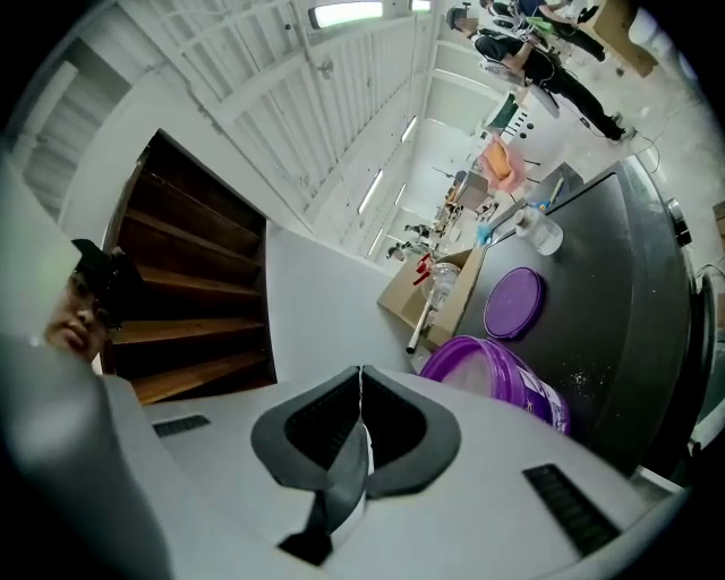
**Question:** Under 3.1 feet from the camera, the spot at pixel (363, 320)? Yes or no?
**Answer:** No.

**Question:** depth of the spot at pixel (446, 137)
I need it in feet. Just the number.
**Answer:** 12.1

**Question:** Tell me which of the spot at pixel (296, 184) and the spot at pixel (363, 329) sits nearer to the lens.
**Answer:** spot at pixel (363, 329)

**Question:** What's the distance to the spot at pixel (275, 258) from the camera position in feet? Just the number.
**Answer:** 5.1

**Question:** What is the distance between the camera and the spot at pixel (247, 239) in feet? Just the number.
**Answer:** 4.3

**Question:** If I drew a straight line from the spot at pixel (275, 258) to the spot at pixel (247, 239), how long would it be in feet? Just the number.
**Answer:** 1.1

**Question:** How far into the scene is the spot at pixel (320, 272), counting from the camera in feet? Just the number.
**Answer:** 5.0

